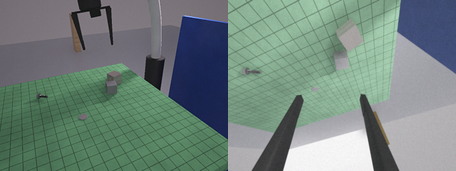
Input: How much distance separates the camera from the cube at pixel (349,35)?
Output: ~185 millimeters
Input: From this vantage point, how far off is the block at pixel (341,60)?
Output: ~232 millimeters
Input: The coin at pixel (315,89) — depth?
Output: ~343 millimeters
